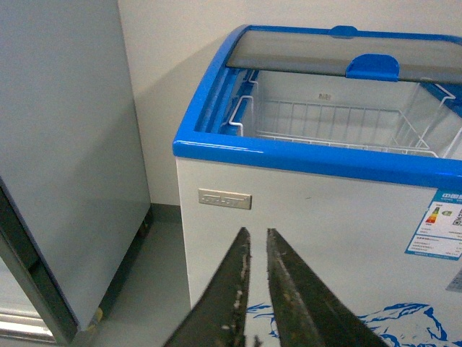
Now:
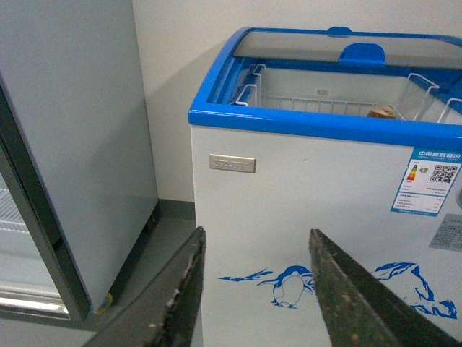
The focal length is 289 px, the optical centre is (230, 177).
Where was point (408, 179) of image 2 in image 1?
[427, 222]
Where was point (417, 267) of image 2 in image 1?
[431, 308]
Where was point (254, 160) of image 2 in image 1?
[250, 196]
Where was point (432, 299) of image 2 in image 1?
[445, 339]
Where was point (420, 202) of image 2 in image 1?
[440, 246]
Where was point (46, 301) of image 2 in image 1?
[29, 323]
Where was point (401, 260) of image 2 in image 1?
[413, 301]
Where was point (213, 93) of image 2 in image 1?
[203, 115]
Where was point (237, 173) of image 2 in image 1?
[230, 208]
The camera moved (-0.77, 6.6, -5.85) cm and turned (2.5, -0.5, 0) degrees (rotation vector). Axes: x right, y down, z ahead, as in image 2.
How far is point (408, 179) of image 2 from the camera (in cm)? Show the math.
Match in image 1: (427, 222)
Lens distortion: small
Corrected for the turn = (427, 222) rotated by (-2.5, 0.5, 0) degrees = (432, 235)
Disparity in y = 235 - 179 = 56 px
Pixels from centre = 235 - 177 = 58 px
Depth = (focal length * move down - pixels from centre * move ahead) / disparity = (289 * 6.6 - 58 * (-5.85)) / 56 = (1907.4 - (-339.3)) / 56 = 2246.7 / 56 = 40.1 cm
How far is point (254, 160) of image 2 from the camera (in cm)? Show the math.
Match in image 1: (250, 196)
Lens distortion: small
Corrected for the turn = (250, 196) rotated by (-2.5, 0.5, 0) degrees = (253, 209)
Disparity in y = 209 - 160 = 49 px
Pixels from centre = 209 - 177 = 32 px
Depth = (focal length * move down - pixels from centre * move ahead) / disparity = (289 * 6.6 - 32 * (-5.85)) / 49 = (1907.4 - (-187.2)) / 49 = 2094.6 / 49 = 42.7 cm
